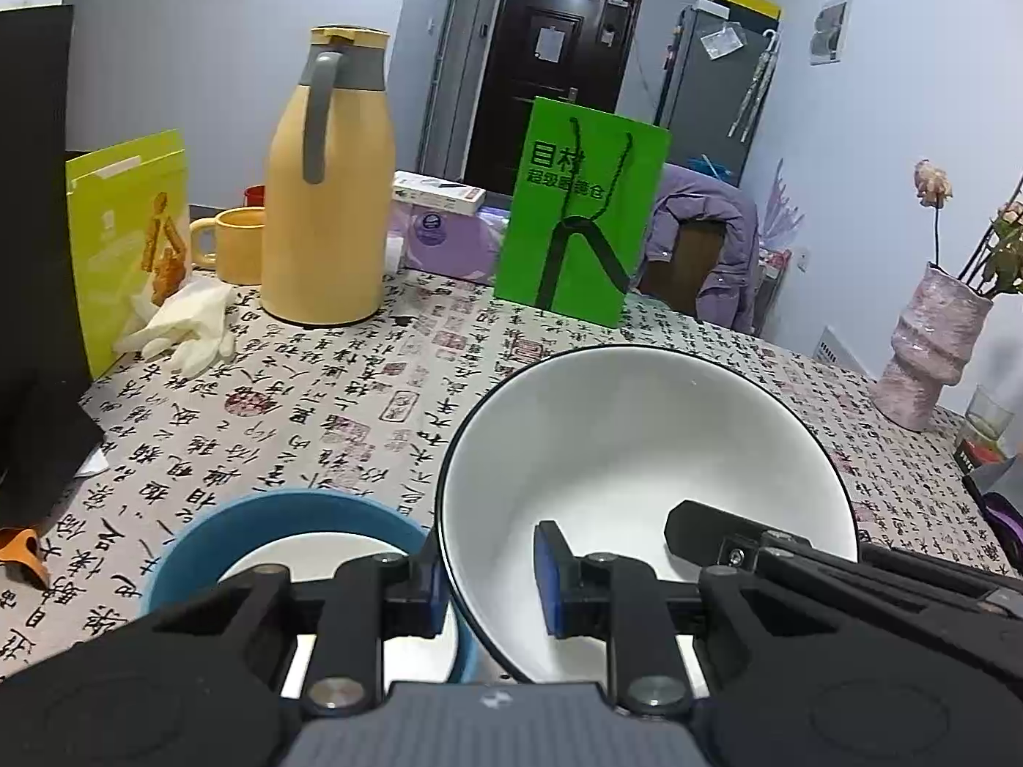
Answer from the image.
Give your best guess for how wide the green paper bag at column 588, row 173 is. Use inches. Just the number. 6.8
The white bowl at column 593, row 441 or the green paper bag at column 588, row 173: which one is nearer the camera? white bowl
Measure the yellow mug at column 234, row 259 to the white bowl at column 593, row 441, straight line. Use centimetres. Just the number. 59.5
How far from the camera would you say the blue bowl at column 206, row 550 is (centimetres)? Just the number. 23.7
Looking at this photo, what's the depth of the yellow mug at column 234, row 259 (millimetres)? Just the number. 611
